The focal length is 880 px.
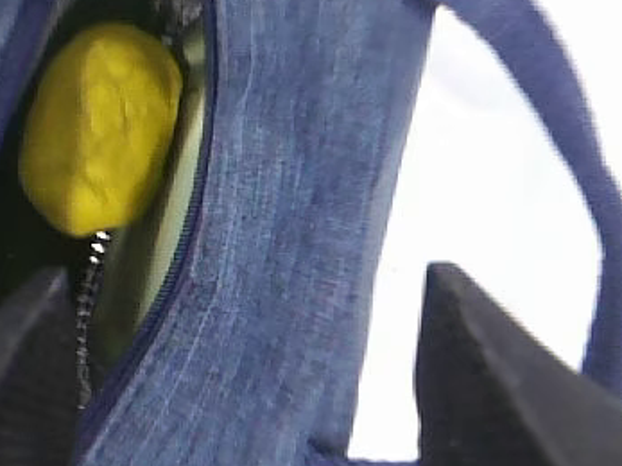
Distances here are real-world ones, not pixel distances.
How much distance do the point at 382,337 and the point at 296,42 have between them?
214mm

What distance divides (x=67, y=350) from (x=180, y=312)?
5.7cm

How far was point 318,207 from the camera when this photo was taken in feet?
0.552

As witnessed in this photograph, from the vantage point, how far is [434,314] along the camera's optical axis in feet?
0.361

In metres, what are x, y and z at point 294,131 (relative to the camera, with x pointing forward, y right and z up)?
(0.167, -0.003, 0.019)

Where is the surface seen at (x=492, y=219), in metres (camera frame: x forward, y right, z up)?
(0.367, 0.074, 0.006)

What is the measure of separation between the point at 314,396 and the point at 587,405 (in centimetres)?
8.3

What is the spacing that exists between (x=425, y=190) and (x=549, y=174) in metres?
0.051

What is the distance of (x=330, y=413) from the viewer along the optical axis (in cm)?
16.6

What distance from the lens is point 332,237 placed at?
0.551ft

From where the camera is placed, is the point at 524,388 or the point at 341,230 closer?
the point at 524,388

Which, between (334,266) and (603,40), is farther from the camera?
(603,40)

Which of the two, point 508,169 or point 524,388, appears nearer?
point 524,388

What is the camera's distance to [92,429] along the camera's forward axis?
0.166 metres

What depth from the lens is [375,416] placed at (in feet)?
1.190

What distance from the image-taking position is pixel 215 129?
0.165 m

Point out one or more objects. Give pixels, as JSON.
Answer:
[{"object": "lunch box", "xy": [160, 212]}, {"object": "yellow lemon", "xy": [99, 128]}]

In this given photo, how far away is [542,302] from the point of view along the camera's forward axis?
36.9cm
